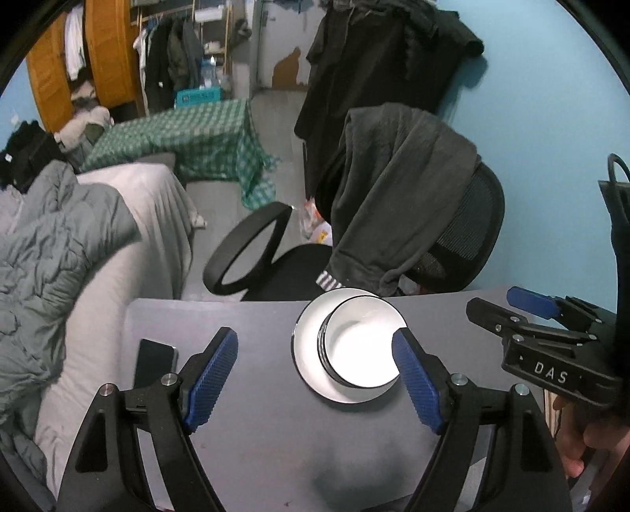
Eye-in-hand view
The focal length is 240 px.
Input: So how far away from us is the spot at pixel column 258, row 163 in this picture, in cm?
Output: About 127.2 cm.
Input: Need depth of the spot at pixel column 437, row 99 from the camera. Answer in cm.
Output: About 67.4 cm.
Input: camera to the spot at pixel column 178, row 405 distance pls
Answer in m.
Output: About 0.067 m.
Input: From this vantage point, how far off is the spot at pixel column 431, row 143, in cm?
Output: About 36.6 cm.
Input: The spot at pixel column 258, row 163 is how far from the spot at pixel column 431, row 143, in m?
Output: About 1.113 m.
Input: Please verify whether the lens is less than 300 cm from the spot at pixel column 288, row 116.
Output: Yes.
